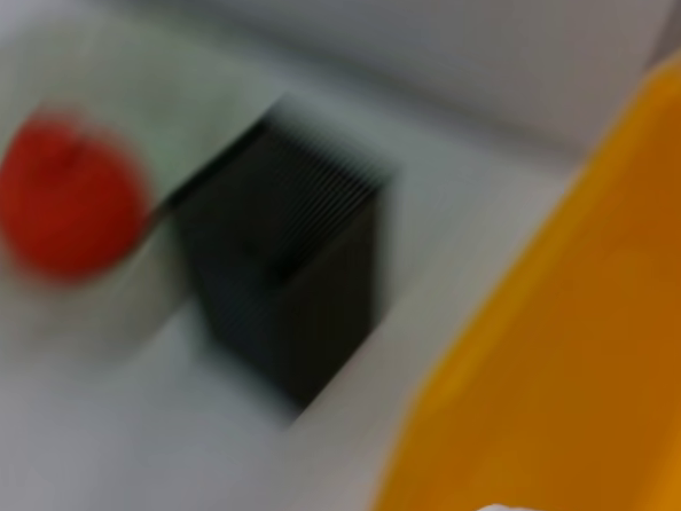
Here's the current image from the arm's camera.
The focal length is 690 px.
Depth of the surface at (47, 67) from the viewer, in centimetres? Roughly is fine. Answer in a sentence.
Measured from the camera, the surface at (47, 67) is 55 centimetres away.
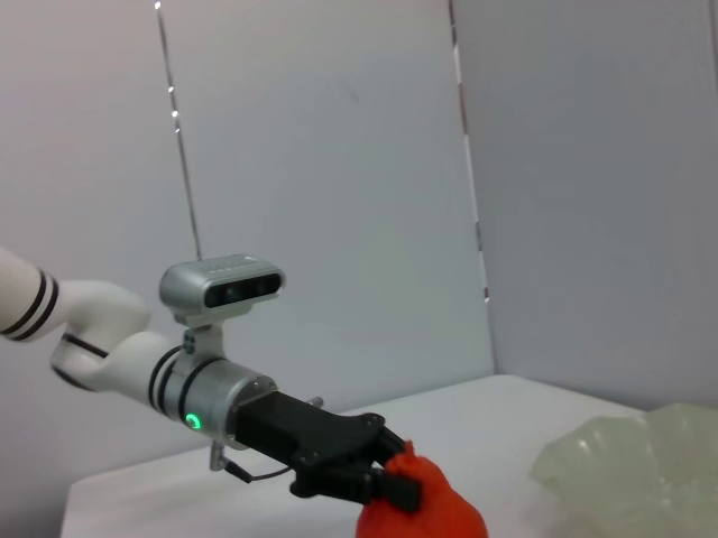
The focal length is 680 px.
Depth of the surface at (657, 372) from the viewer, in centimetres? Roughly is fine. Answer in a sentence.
Measured from the camera, the surface at (657, 372) is 76 centimetres away.
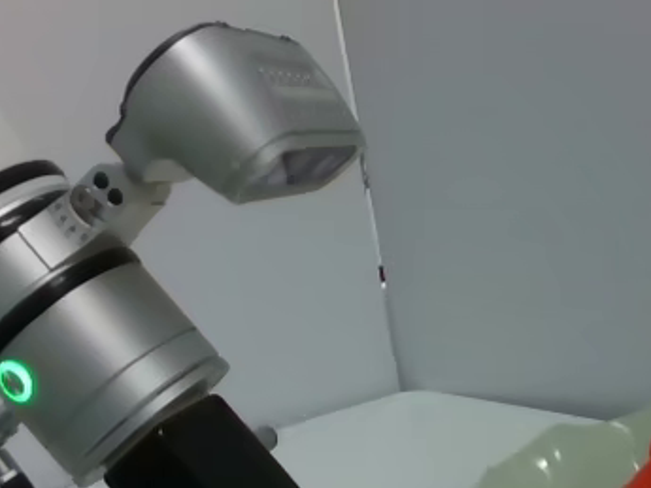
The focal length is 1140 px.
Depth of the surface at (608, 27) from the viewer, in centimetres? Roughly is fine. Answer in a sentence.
Measured from the camera, the surface at (608, 27) is 77 centimetres away.
